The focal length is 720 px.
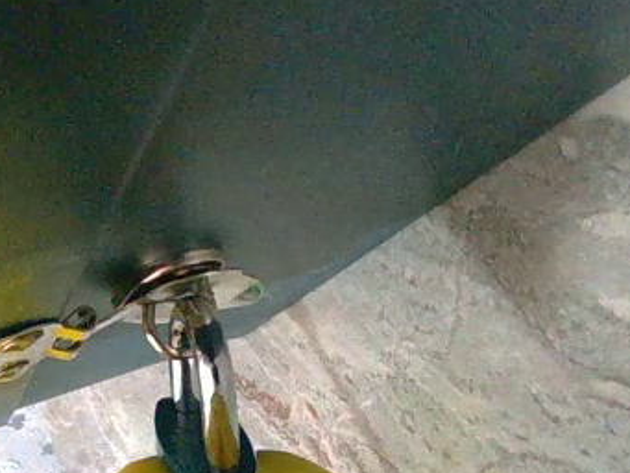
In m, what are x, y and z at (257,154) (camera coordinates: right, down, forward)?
(-0.006, -0.008, 0.068)

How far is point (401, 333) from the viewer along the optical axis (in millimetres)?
126

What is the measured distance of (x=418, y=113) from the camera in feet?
0.24

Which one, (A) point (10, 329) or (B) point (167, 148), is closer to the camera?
(B) point (167, 148)

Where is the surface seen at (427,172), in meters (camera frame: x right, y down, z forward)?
(0.014, -0.008, 0.093)

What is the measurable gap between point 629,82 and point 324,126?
0.119ft

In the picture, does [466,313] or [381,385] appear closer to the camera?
[466,313]

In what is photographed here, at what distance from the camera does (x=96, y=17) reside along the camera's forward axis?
4.2cm

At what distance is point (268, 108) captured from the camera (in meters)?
0.06

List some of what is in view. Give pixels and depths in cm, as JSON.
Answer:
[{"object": "padlock", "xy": [189, 449], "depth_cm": 8.4}]

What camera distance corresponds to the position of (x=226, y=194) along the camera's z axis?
0.244ft

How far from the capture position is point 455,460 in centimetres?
12.2

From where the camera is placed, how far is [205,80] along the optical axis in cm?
5.3

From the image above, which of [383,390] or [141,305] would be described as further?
[383,390]

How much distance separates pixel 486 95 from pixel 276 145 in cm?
2.3

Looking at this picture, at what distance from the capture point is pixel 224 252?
9.2 cm
